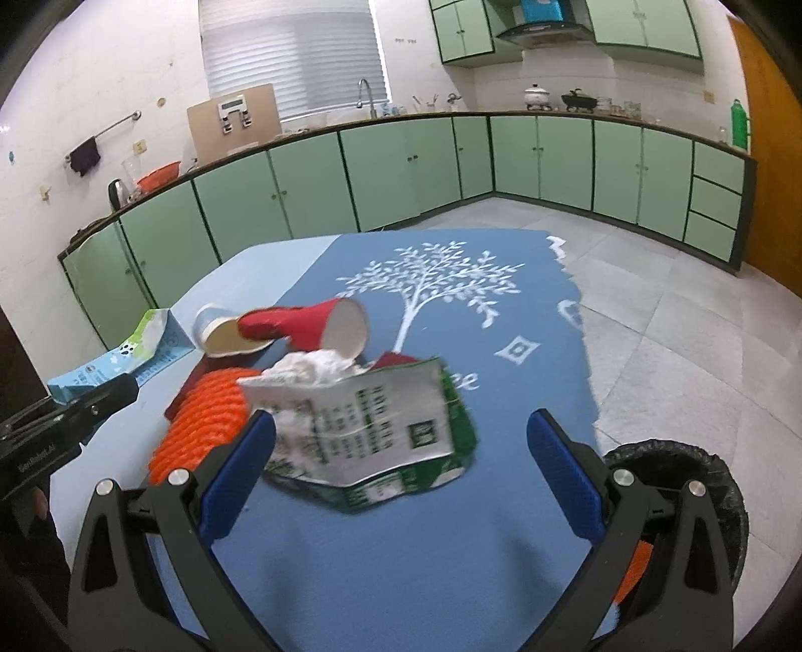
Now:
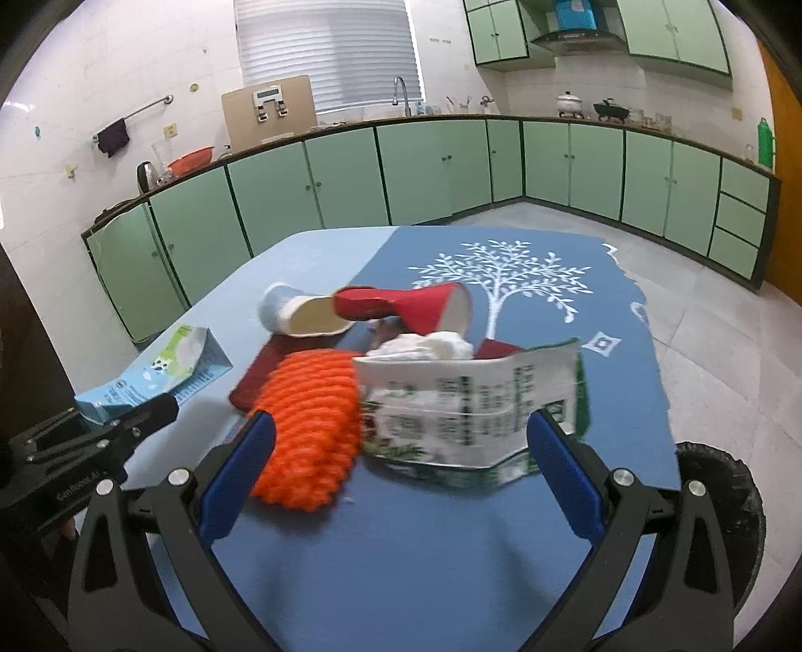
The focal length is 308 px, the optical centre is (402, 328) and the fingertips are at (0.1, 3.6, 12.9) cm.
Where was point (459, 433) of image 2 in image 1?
[315, 451]
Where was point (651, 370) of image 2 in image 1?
[572, 376]
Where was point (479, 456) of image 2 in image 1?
[337, 474]
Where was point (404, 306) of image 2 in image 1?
[290, 327]
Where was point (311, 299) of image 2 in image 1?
[224, 322]
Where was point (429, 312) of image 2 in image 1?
[313, 331]
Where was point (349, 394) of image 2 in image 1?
[241, 411]
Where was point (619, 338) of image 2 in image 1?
[538, 342]
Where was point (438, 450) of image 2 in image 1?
[304, 466]
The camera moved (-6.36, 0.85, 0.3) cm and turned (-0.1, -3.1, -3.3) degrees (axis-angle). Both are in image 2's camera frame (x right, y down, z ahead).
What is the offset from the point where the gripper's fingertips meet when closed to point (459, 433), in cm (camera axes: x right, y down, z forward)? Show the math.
Same point in image 1: (315, 451)
Lens distortion: too large to triangulate
Depth ≈ 13.4 cm
Right of the camera ≈ 2.6 cm
Down from the camera ≈ 4.8 cm
From the fingertips = (right, down, depth) - fingertips = (2.6, 4.8, 13.4) - (0.1, 3.6, 12.9) = (2.5, 1.2, 0.5) cm
Would the fingertips close on that exact spot? maybe
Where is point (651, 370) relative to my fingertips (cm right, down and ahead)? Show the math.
Same point in image 1: (572, 376)
Lens distortion: too large to triangulate
Depth ≈ 17.2 cm
Right of the camera ≈ 18.6 cm
Down from the camera ≈ 3.2 cm
From the fingertips = (right, down, depth) - fingertips = (18.6, 3.2, 17.2) - (0.1, 3.6, 12.9) = (18.5, -0.4, 4.3) cm
Would the fingertips close on that exact spot? no
